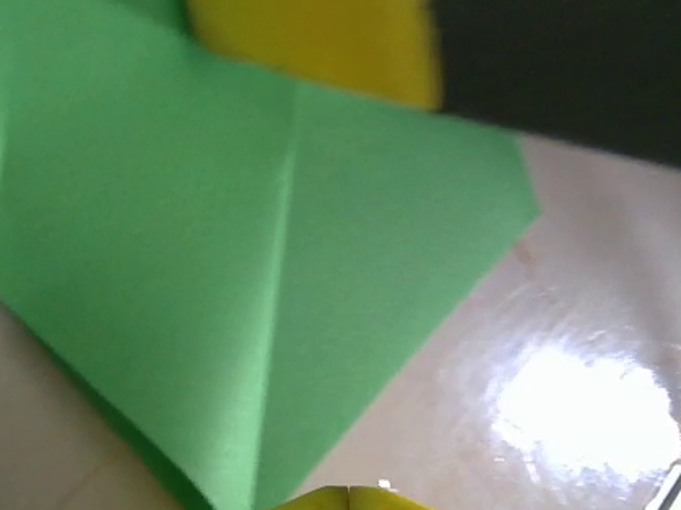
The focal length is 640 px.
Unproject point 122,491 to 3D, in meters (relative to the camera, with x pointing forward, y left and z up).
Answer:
(0.091, 0.032, -0.034)

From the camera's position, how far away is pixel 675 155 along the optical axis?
0.065 meters

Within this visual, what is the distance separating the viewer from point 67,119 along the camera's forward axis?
0.081 m

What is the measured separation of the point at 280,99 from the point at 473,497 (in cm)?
10.1

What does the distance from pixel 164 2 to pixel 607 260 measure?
0.133 meters

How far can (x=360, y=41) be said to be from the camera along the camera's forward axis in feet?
0.223

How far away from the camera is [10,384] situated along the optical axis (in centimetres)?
8.0

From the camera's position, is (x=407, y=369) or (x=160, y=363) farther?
(x=407, y=369)

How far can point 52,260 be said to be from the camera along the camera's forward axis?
82mm

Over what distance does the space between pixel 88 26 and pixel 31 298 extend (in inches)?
1.38

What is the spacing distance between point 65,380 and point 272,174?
0.141ft

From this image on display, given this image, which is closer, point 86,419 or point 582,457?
point 86,419

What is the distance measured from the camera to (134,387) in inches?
3.56

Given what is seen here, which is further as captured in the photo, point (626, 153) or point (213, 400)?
point (213, 400)

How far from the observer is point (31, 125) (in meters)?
0.079

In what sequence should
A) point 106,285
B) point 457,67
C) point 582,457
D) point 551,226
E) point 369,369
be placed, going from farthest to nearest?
1. point 582,457
2. point 551,226
3. point 369,369
4. point 106,285
5. point 457,67

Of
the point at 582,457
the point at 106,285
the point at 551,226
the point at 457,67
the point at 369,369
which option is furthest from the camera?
the point at 582,457

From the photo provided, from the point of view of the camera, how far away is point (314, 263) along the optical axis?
10.9cm

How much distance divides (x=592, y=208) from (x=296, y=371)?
9.6cm

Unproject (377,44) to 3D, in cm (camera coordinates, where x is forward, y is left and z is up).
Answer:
(6.7, -0.4, 2.2)

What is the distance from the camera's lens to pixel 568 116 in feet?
0.214

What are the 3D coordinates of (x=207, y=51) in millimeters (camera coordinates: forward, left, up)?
(92, 19, 29)

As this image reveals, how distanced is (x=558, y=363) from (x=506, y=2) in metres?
0.120
